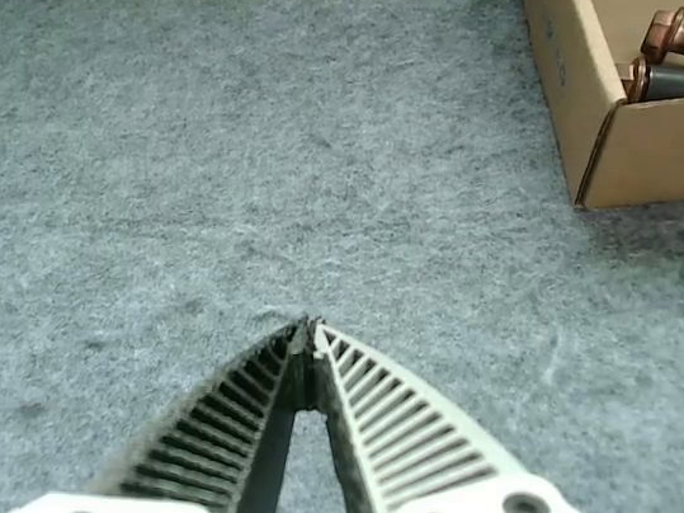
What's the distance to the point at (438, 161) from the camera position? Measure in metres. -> Approximately 0.215 m.
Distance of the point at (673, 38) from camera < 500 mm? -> yep
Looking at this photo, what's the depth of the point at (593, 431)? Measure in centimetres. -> It's roughly 16.1 cm from the lens.
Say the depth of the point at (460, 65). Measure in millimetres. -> Maybe 237 mm.
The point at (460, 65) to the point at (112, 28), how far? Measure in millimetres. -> About 176 mm apart.
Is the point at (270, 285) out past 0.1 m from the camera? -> yep
